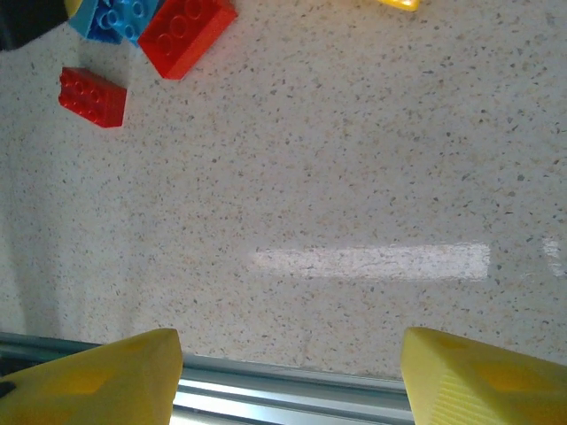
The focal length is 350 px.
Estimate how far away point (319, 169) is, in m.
0.240
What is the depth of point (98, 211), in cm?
33.4
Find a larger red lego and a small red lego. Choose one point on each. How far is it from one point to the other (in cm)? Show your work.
Larger red lego: at (186, 27), depth ≈ 21.7 cm
Small red lego: at (87, 95), depth ≈ 26.8 cm
Offset across the image ≈ 9.5 cm
Depth offset = 26.8 − 21.7 = 5.1 cm
Distance = √(offset across the image² + depth offset²) = √(9.5² + 5.1²) = 10.8 cm
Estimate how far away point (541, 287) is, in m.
0.212
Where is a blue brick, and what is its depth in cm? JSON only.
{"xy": [89, 21], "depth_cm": 23.3}
